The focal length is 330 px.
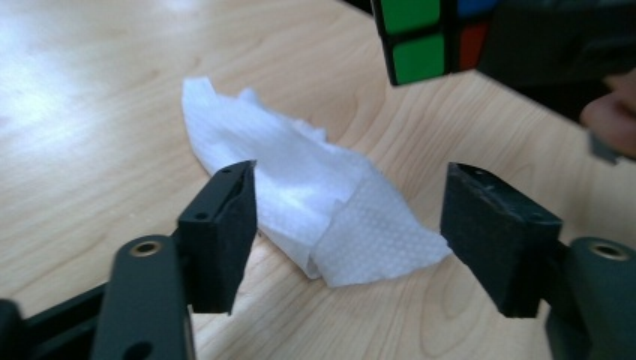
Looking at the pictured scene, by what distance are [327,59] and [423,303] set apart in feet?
0.684

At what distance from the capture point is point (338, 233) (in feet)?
0.496

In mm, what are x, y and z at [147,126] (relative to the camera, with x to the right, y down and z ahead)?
(-96, -30, 182)

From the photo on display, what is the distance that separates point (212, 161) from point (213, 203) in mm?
99

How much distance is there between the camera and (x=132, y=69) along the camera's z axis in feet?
0.701

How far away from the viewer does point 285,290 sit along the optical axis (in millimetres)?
137

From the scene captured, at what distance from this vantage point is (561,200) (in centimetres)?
21.7

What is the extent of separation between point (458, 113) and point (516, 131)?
0.051 metres

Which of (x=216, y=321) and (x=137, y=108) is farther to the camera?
(x=137, y=108)

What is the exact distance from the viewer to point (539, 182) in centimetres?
22.5

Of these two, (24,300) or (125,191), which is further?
(125,191)

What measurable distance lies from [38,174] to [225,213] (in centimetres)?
13.1

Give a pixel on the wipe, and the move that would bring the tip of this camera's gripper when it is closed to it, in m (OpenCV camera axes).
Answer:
[315, 195], offset (-0.011, 0.006, 0.053)

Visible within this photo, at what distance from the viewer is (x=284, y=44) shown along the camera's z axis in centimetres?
27.9

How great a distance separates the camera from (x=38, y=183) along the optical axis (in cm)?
14.6

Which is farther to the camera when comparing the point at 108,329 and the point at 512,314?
the point at 512,314

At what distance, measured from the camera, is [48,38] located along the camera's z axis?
218 millimetres

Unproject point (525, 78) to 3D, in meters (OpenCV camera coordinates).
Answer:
(0.060, -0.029, 0.093)
